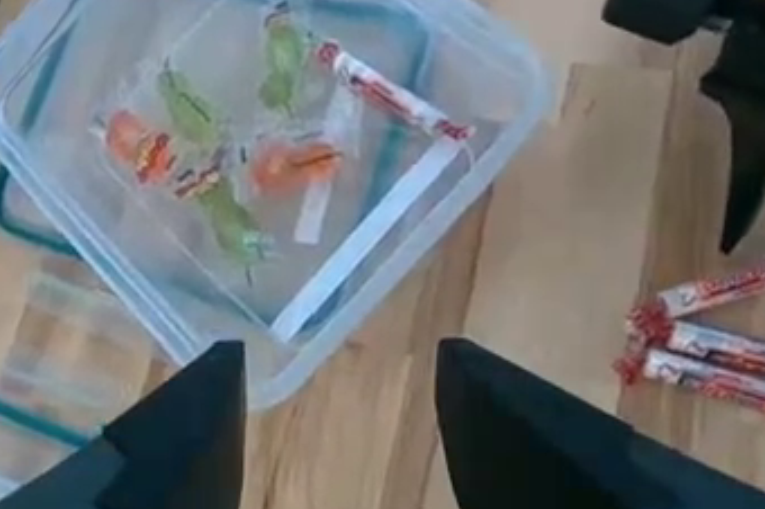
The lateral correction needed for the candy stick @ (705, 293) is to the right.
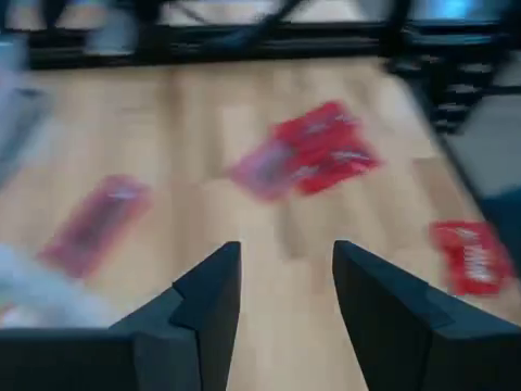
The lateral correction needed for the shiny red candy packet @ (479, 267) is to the right.
